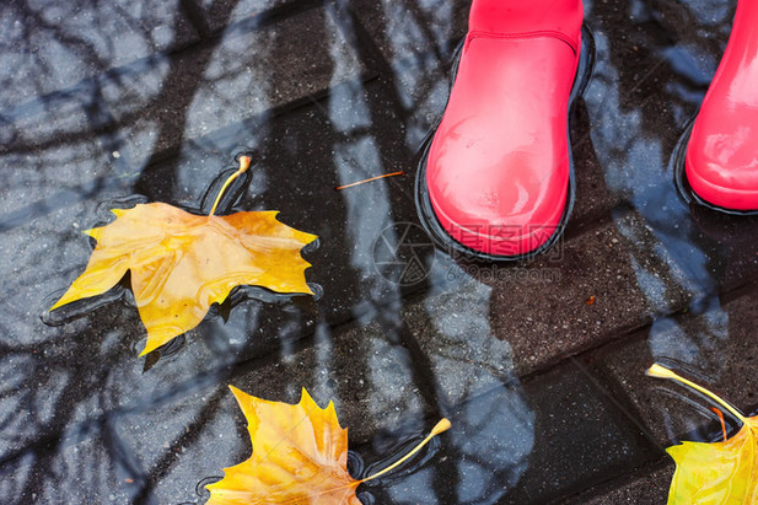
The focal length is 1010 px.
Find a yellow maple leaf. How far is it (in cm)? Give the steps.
Pixel: (191, 261)
Edge pixels: (53, 305), (316, 236)
Size in the image = √((316 - 53)² + (305 - 236)²) = 272 px
Physical size ≈ 19.2 cm
Distance = focal length · physical size / size in the image = 1010 · 19.2 / 272 = 71.3 cm
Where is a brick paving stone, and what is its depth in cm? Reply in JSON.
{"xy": [745, 344], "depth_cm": 70.4}
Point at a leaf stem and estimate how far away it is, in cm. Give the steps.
Pixel: (694, 386)
Edge pixels: (651, 366), (746, 417)
Size in the image = √((746 - 651)² + (417 - 366)²) = 108 px
Physical size ≈ 7.4 cm
Distance = focal length · physical size / size in the image = 1010 · 7.4 / 108 = 69.2 cm
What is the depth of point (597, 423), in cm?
69.1
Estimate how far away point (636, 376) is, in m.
0.70
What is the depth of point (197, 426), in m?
0.70
